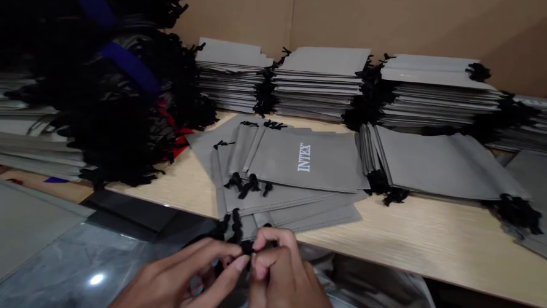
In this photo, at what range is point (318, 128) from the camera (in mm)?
439

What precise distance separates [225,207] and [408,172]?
0.933 ft

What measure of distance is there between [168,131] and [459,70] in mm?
609

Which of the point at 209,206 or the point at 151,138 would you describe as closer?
the point at 209,206

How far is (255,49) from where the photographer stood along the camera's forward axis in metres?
0.546

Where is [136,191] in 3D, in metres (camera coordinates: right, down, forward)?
(-0.207, 0.075, 0.312)

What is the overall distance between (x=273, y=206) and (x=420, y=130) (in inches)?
15.63

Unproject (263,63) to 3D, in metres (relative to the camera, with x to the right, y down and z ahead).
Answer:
(-0.029, -0.361, 0.553)

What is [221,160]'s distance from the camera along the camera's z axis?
1.103 ft

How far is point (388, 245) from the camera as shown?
251 millimetres

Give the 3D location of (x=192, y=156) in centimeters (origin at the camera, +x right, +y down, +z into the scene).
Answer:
(-15.0, 0.6, 36.9)

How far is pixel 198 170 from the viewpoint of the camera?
13.43 inches

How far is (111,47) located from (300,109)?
1.113 feet

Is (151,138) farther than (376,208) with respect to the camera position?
Yes

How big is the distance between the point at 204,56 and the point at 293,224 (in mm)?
589

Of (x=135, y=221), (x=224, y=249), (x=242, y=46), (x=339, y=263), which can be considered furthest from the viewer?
(x=135, y=221)

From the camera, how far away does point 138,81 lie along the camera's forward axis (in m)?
0.268

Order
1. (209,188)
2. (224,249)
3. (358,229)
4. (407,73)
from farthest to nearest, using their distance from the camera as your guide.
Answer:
(407,73) → (209,188) → (358,229) → (224,249)

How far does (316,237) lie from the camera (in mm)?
261

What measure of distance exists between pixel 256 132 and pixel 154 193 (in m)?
0.219

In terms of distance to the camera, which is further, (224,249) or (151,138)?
(151,138)

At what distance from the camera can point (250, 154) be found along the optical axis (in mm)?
335

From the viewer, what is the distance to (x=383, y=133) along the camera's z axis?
1.194ft
